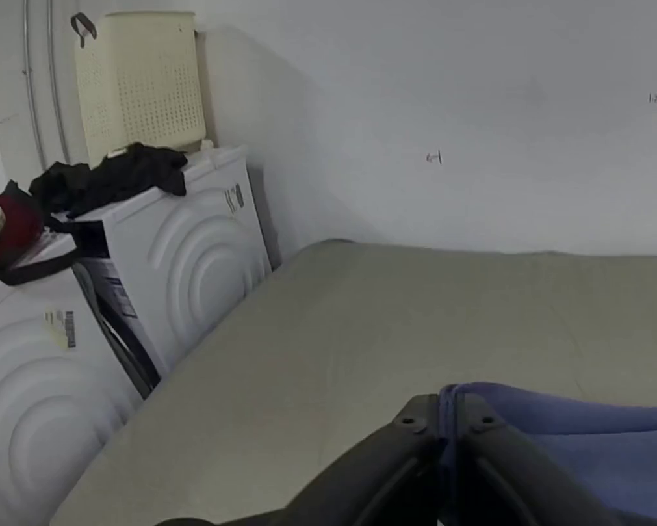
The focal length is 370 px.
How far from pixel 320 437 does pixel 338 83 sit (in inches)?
37.80

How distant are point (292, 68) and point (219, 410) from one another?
994 millimetres

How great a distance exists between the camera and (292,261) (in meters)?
1.162

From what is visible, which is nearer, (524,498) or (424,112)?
(524,498)

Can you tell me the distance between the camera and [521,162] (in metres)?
0.914

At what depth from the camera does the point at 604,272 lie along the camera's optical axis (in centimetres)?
77.3

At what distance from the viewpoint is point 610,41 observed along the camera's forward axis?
25.09 inches

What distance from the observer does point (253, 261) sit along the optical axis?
127.0 cm

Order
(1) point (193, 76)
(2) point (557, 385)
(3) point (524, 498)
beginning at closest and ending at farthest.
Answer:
(3) point (524, 498), (2) point (557, 385), (1) point (193, 76)

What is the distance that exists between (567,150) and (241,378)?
100.2 cm

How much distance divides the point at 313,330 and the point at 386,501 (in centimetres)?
77.9

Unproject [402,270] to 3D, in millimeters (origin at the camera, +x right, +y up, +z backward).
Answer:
(201, -22, -999)

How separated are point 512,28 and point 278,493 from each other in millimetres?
1142

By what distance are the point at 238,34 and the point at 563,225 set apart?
125.8cm

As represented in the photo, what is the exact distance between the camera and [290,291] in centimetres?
100.3

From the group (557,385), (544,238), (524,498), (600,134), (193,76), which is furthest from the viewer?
(193,76)

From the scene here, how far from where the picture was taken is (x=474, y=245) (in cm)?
109.8

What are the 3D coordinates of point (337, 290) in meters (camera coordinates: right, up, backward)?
(0.022, -0.071, -0.966)

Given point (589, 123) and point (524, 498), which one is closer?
point (524, 498)

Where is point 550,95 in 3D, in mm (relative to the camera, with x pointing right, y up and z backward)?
(569, 455, -791)

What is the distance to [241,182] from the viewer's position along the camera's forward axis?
46.68 inches

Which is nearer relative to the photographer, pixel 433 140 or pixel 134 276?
pixel 134 276

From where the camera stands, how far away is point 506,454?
0.228 feet
